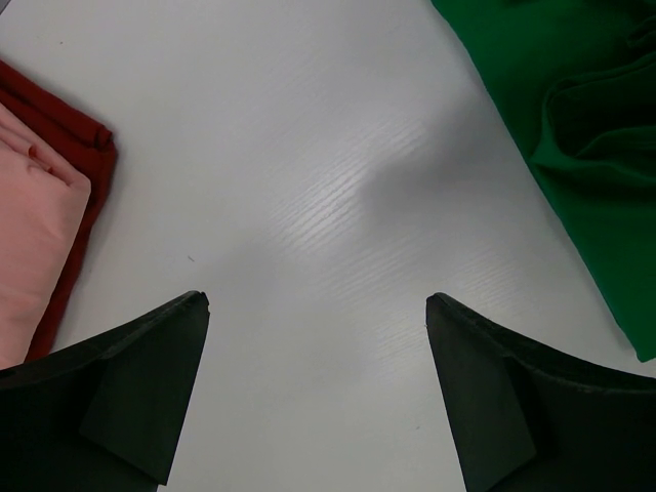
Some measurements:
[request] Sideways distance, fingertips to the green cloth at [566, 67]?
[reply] Right: 13.7 centimetres
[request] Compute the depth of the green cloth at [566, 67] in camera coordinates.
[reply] 22.0 centimetres
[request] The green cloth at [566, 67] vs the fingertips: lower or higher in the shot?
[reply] Higher
